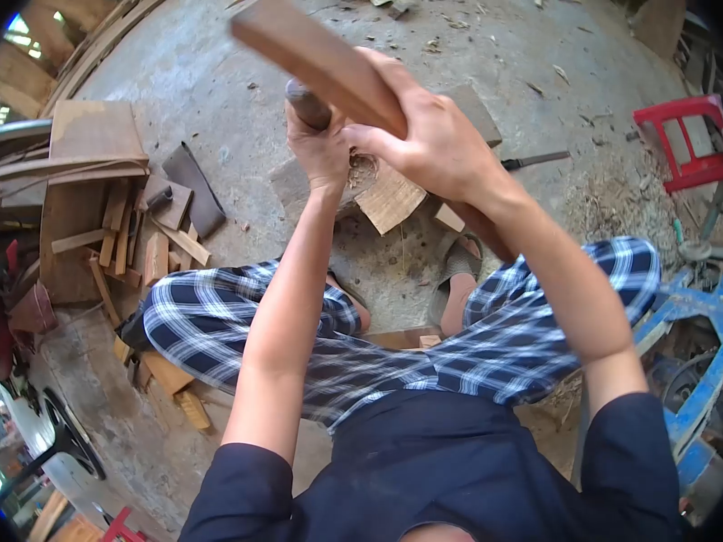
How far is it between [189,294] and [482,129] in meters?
0.575

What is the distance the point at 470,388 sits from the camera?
328mm

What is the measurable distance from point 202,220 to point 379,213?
1.558 ft

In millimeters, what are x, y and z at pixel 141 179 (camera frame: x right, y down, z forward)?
(-682, -286, 628)

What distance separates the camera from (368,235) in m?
0.654

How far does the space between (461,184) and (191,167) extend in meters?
0.734

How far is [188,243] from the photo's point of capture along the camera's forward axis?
64.6 centimetres

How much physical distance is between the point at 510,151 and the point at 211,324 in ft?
2.421

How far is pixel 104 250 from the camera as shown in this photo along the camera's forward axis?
600 millimetres

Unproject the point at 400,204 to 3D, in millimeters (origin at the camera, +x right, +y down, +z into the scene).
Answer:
(70, -119, 488)

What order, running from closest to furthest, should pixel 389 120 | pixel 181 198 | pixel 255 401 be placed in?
pixel 389 120, pixel 255 401, pixel 181 198

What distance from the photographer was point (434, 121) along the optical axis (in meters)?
0.171

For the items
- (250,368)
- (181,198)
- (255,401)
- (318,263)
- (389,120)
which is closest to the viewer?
(389,120)

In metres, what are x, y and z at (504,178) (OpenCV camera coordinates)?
(0.108, -0.070, 0.182)

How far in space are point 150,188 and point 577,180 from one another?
1248 millimetres

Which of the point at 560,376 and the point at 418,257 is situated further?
the point at 418,257

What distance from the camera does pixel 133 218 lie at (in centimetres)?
65.7

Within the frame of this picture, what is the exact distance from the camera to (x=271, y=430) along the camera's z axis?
0.662ft

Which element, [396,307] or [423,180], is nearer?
[423,180]

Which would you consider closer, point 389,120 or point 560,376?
point 389,120

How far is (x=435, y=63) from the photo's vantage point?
0.567m

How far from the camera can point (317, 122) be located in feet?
0.881

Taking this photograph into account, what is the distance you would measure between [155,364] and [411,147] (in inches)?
35.67
